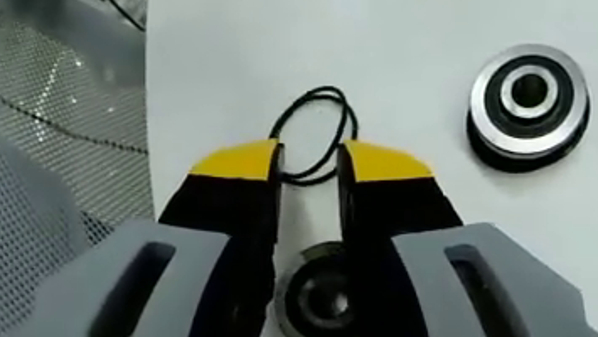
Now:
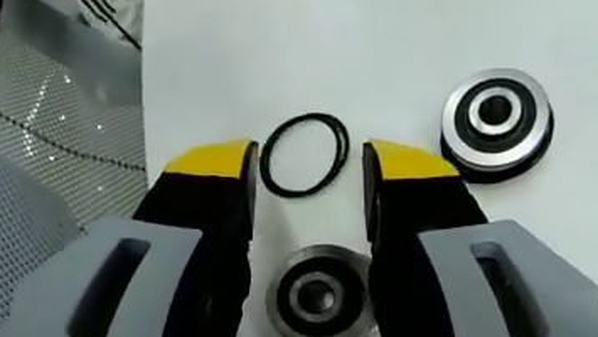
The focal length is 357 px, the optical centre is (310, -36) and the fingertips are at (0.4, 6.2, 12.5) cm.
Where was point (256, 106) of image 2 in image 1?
[269, 88]
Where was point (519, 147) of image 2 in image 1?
[555, 132]
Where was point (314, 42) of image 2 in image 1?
[326, 18]
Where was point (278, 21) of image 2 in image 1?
out of view
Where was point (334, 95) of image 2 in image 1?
[348, 73]
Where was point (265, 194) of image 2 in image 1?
[286, 189]
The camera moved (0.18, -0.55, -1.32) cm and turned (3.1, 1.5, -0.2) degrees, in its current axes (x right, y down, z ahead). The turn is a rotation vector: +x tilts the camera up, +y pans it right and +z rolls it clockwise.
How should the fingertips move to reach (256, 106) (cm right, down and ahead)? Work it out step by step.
In image 1: (269, 88)
Lens distortion: small
Without the rotation = (269, 88) rotated by (-3.1, -1.5, 0.2) degrees = (258, 110)
Disparity in y = 110 − 106 = 4 px, too small to triangulate
Estimated depth ≈ 18.4 cm
Right of the camera ≈ -3.0 cm
Down from the camera ≈ 7.8 cm
Offset = (right, down, depth) − fingertips = (-3.0, 7.8, 18.4) − (0.4, 6.2, 12.5) = (-3.4, 1.6, 5.9) cm
Between the fingers? no
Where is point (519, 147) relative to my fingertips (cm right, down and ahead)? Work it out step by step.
In image 1: (555, 132)
Lens distortion: too large to triangulate
Estimated depth ≈ 9.3 cm
Right of the camera ≈ 7.0 cm
Down from the camera ≈ 6.1 cm
Offset = (right, down, depth) − fingertips = (7.0, 6.1, 9.3) − (0.4, 6.2, 12.5) = (6.6, -0.1, -3.2) cm
Between the fingers? no
